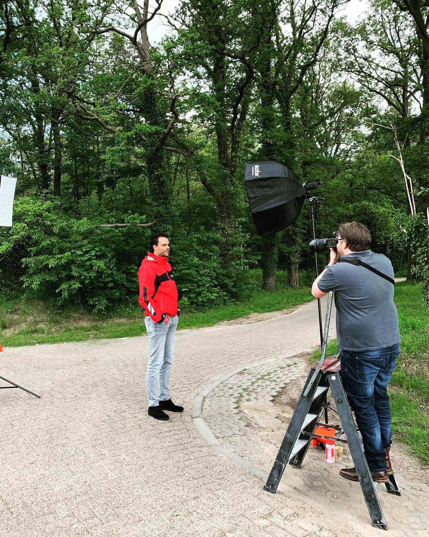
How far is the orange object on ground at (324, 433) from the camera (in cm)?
327.3
